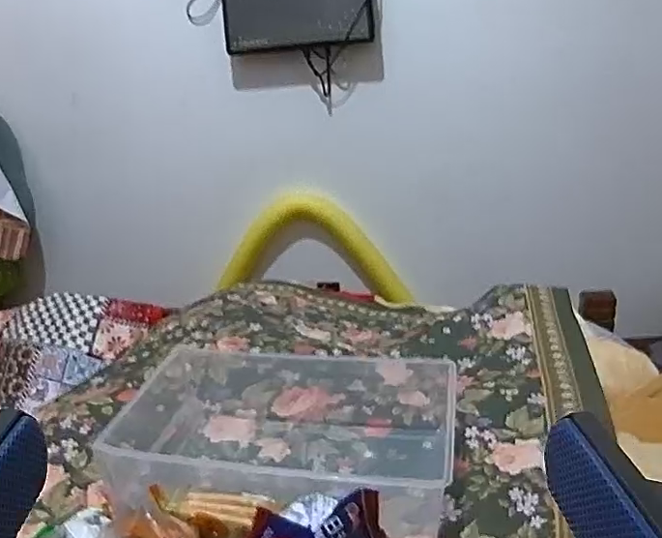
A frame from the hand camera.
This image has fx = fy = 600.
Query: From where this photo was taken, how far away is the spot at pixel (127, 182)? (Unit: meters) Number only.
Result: 1.749
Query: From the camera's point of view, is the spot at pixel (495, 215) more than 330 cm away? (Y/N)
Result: N
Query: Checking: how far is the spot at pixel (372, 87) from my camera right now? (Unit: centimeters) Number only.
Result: 156.5
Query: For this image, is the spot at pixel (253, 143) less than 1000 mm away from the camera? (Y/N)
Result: N
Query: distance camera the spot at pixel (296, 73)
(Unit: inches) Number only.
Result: 62.2
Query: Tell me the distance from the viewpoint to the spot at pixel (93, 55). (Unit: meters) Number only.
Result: 1.634
